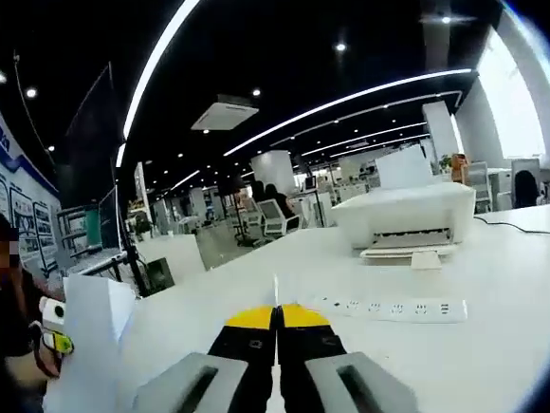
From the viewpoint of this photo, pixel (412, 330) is 19.0 centimeters away.
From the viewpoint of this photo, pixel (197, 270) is 193.8 centimeters away.
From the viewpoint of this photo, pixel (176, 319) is 36.5 centimeters away.
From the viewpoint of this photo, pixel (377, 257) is 44.3 centimeters away.
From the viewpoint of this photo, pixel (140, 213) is 280.8 centimeters away.
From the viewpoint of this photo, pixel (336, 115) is 478.6 centimeters away.
